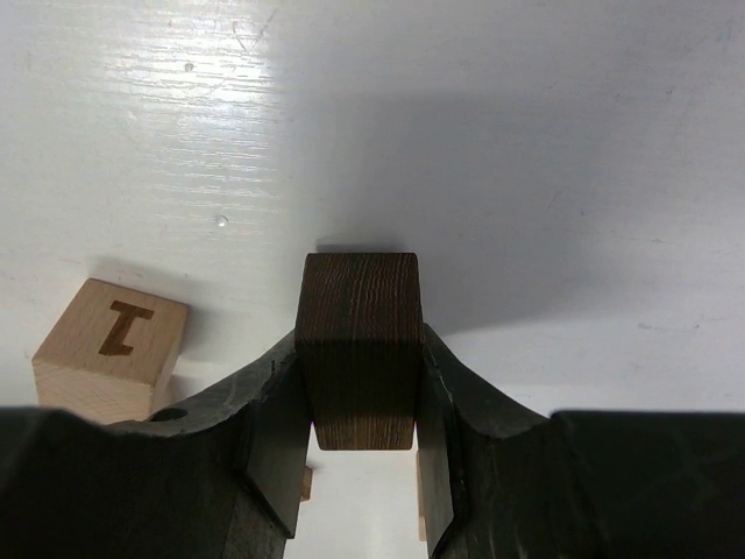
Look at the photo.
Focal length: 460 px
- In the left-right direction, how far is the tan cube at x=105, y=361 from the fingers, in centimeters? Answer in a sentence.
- The side-to-side move that centers the gripper on the tan cube at x=105, y=361 is 6.9 centimetres left.
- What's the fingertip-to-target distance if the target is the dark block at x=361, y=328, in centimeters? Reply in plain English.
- Distance from the fingertips to the dark block at x=361, y=328: 4.1 centimetres.
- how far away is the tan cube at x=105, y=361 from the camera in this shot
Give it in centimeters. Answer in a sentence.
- The distance from the camera to the tan cube at x=105, y=361 is 12.2 centimetres.
